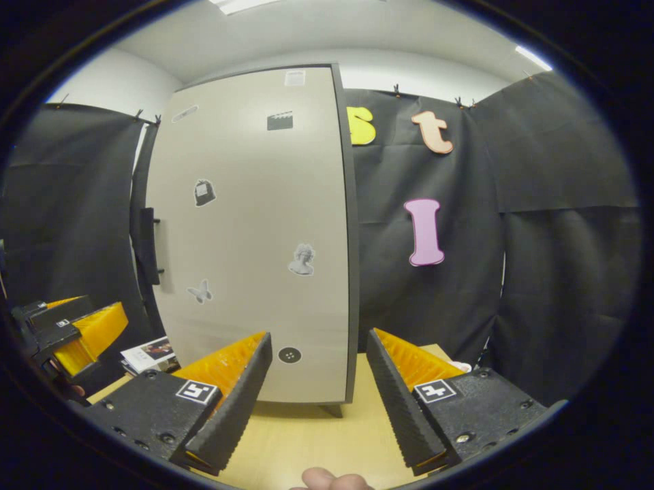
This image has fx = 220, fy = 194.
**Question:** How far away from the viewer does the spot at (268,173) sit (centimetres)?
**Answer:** 27.4 centimetres

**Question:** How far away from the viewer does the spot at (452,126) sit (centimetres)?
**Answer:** 67.3 centimetres

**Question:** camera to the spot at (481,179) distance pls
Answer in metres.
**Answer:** 0.688 metres

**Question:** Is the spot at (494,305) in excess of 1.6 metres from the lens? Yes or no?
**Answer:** no

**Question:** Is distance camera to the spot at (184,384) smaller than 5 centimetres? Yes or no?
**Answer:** no

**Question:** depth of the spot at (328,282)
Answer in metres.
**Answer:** 0.283 metres

